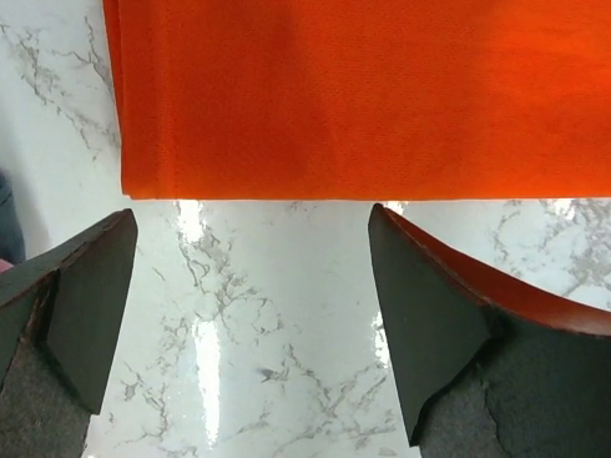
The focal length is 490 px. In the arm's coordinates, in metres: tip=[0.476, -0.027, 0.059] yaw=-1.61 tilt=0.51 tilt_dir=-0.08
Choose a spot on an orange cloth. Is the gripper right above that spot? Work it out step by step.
Orange cloth: at (352, 28)
Where the gripper would land: (249, 176)
Gap right in the picture ≈ 0.036 m
Gap up in the picture ≈ 0.053 m
Picture right, in the arm's axes = (cos(yaw), sin(yaw)) = (cos(-1.61), sin(-1.61)) = (-0.039, -0.999)
Picture up, in the arm's axes = (-sin(yaw), cos(yaw)) = (0.999, -0.039)
Move = gap right × picture right + gap up × picture up = 0.036 × (-0.039, -0.999) + 0.053 × (0.999, -0.039) = (0.052, -0.038) m
Target = tip + move = (0.476, -0.027) + (0.052, -0.038) = (0.528, -0.065) m
Length of the move = √(0.052² + (-0.038)²) = 0.064 m
Lined up (within 0.02 m)? 0.064 ≥ 0.02, so no
